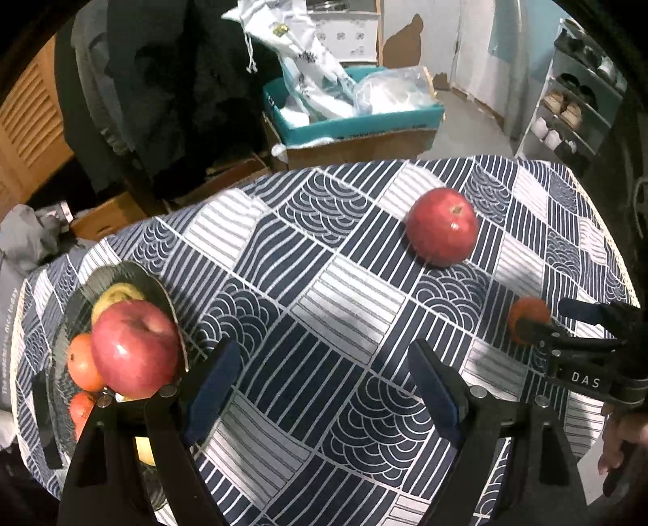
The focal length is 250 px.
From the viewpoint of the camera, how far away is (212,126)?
46.2cm

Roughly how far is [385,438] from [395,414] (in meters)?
0.020

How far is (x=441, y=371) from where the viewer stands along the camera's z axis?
0.081 m

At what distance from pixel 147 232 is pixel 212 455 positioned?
249 mm

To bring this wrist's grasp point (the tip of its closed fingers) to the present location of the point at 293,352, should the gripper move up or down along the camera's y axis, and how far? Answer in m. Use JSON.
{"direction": "down", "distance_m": 0.022}

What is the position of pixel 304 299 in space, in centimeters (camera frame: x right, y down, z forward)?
(-1.4, 2.1, 19.1)

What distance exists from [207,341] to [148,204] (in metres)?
0.692

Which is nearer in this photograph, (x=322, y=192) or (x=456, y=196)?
(x=456, y=196)

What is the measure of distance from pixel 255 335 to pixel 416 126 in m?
0.492

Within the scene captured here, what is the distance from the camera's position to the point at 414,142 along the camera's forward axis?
468 millimetres

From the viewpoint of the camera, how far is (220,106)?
1.371 ft

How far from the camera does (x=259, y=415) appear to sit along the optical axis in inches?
5.82

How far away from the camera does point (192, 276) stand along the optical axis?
21.6 centimetres

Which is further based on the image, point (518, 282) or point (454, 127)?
point (454, 127)

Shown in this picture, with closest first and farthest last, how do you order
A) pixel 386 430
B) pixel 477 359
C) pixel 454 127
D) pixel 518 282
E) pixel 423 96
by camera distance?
pixel 386 430, pixel 477 359, pixel 518 282, pixel 423 96, pixel 454 127

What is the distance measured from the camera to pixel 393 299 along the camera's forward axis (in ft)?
0.671

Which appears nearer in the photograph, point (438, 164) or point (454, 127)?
point (438, 164)

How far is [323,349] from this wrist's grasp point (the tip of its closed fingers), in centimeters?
4.9

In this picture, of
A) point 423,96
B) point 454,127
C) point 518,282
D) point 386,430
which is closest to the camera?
point 386,430

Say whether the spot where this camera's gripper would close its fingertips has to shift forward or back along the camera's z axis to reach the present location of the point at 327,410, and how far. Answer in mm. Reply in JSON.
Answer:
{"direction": "forward", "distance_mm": 22}

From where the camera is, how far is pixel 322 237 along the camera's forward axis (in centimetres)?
22.7

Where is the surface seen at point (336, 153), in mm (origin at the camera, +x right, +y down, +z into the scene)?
(27, -225, 428)

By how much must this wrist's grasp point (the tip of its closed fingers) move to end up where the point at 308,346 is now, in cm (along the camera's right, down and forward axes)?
(-1.0, 1.8, 4.3)

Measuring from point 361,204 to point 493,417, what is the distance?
8.79 inches

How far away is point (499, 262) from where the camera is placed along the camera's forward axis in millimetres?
223

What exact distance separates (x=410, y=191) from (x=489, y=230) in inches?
4.19

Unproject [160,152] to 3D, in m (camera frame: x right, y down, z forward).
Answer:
(-0.321, -0.239, 0.375)
